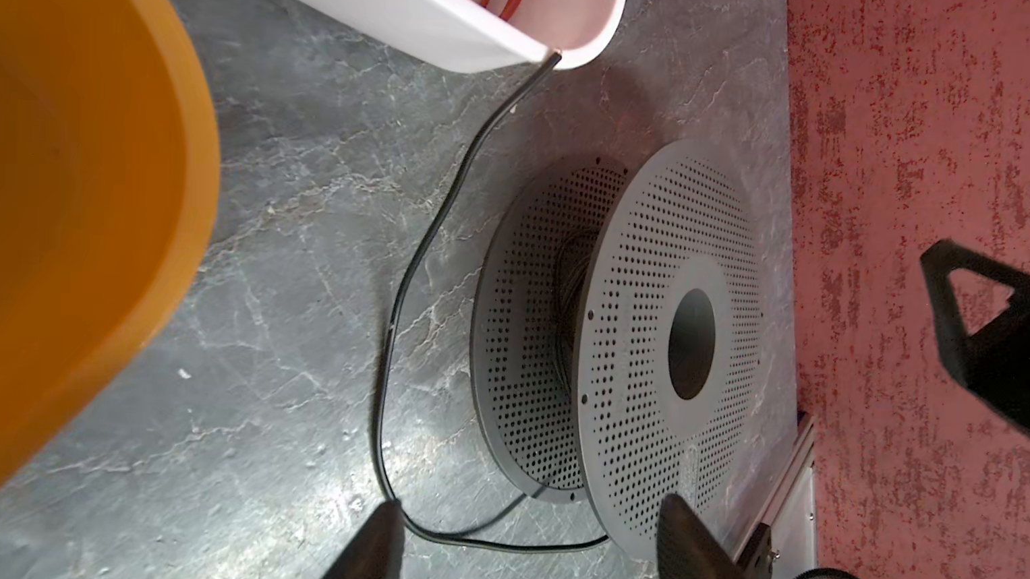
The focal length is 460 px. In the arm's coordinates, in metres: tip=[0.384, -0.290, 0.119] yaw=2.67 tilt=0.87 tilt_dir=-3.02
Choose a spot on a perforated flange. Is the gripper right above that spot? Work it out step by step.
Perforated flange: at (556, 217)
Spot straight below the gripper: (322, 403)
Offset right in the image ≈ 0.128 m
Offset up in the image ≈ 0.071 m
Image right, in the arm's axes = (cos(yaw), sin(yaw)) = (cos(2.67), sin(2.67)) = (-0.891, 0.454)
Image up, in the arm's axes = (-sin(yaw), cos(yaw)) = (-0.454, -0.891)
Move = offset right · image right + offset up · image up = 0.128 · (-0.891, 0.454) + 0.071 · (-0.454, -0.891) = (-0.146, -0.005) m
Goal = tip + move = (0.384, -0.290) + (-0.146, -0.005) = (0.238, -0.295) m
Length of the move = √((-0.146)² + (-0.005)²) = 0.146 m
Lined up (within 0.02 m)? 0.146 ≥ 0.02, so no
